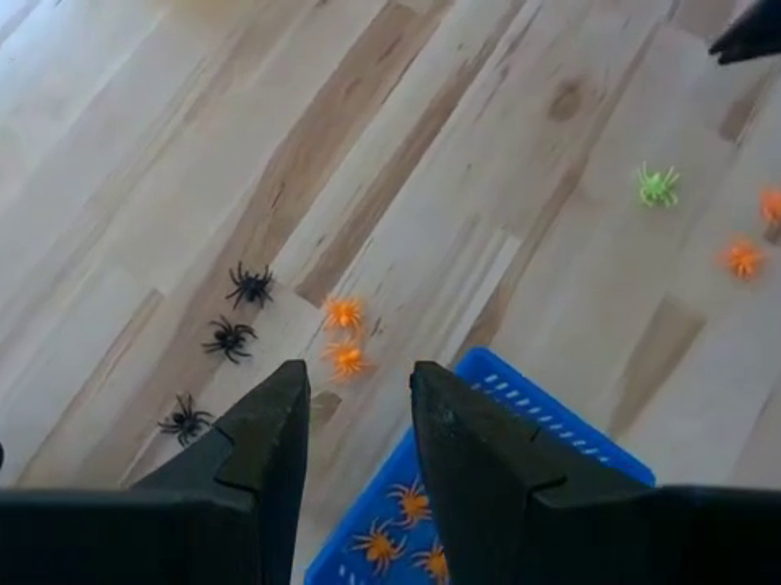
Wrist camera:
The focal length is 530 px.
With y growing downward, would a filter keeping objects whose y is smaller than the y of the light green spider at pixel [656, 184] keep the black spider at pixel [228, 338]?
no
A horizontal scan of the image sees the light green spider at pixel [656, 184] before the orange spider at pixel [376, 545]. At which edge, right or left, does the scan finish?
left
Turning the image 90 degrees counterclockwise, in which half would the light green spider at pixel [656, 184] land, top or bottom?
top
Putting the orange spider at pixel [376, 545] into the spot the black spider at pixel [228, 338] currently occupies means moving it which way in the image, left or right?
left
